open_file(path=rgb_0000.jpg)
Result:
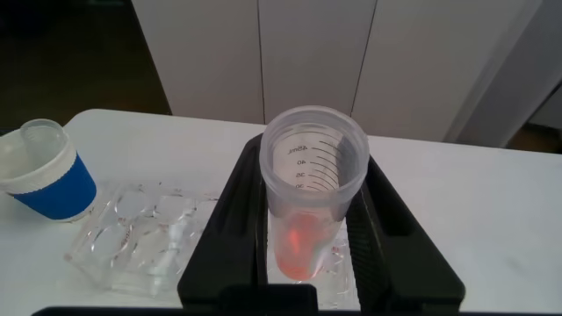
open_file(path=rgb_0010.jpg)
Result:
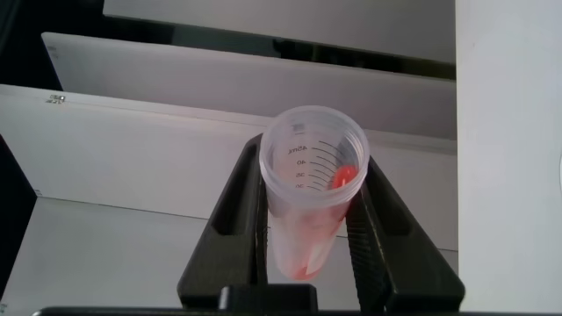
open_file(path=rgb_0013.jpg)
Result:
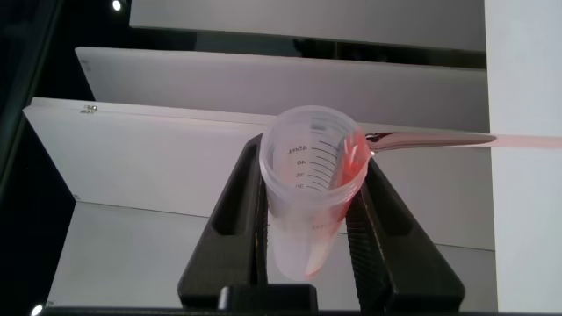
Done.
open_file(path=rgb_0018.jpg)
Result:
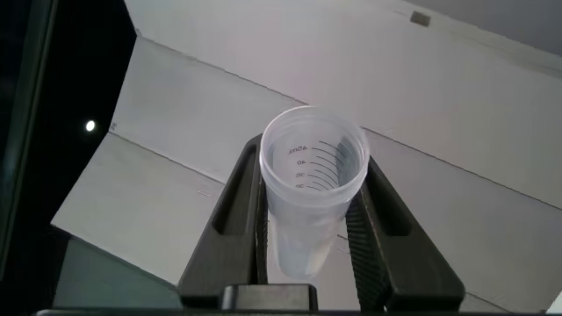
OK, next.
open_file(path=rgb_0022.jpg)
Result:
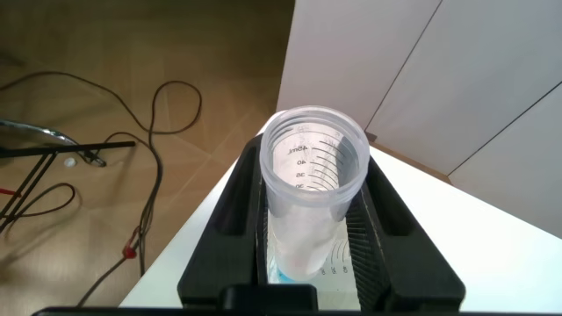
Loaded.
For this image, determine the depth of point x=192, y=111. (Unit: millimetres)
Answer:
1326
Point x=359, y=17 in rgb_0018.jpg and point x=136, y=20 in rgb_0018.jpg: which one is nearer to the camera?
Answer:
point x=359, y=17 in rgb_0018.jpg
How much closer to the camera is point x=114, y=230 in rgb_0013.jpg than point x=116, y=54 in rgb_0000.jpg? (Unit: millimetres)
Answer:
1072
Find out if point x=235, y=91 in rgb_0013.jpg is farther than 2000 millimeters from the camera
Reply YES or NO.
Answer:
NO
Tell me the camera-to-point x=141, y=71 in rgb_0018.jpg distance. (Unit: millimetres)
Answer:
1138
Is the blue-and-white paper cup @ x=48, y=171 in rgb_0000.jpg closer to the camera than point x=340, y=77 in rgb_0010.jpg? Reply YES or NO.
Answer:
YES
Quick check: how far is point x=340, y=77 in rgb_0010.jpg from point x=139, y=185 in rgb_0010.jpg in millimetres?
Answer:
775
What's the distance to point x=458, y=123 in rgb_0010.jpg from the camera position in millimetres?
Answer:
331
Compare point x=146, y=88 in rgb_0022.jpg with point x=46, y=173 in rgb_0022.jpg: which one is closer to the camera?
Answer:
point x=46, y=173 in rgb_0022.jpg
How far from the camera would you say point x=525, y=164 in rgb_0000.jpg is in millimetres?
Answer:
369
